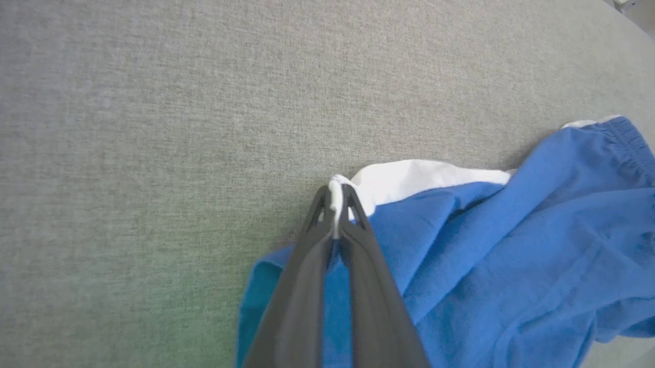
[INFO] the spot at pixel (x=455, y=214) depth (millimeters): 127
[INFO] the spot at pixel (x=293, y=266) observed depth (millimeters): 67
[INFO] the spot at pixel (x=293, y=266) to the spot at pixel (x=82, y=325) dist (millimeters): 92
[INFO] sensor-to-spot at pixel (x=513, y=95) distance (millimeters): 173
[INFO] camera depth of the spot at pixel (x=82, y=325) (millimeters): 88
